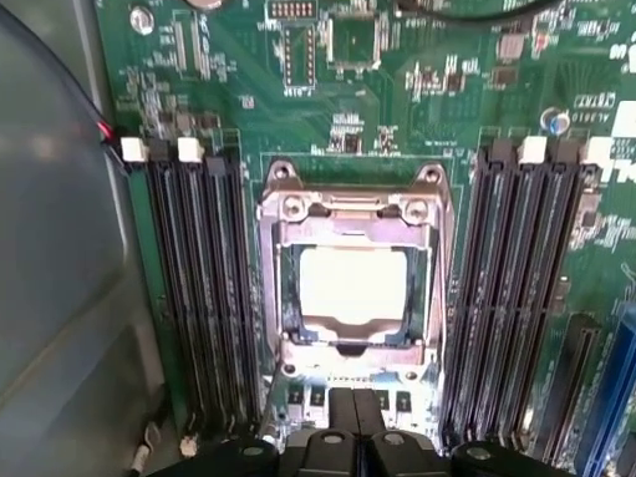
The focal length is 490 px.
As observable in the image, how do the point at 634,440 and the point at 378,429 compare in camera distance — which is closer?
the point at 378,429

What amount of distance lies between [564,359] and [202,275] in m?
0.161

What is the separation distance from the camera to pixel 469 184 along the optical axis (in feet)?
0.604

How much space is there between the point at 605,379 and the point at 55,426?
221 mm

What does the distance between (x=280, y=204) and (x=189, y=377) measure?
104 mm

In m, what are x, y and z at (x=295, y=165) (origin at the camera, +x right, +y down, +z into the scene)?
(-0.009, -0.028, 0.188)

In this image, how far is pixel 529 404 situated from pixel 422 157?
130 mm

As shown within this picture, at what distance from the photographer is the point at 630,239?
7.39 inches

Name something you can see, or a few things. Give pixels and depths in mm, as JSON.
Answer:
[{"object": "motherboard", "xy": [439, 75], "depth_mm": 171}, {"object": "cpu", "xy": [352, 288], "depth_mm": 199}, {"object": "socket", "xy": [350, 197], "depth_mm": 186}]

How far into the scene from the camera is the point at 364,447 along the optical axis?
11.2cm

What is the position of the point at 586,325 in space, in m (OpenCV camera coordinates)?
(0.109, 0.035, 0.197)

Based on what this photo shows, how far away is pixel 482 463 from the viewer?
0.096m

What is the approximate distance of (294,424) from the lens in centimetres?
24.4

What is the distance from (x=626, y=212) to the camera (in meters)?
0.183

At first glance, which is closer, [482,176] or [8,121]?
[8,121]

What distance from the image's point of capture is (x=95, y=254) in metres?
0.181

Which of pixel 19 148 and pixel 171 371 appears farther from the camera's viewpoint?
pixel 171 371

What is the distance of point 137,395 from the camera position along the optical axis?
0.730 feet
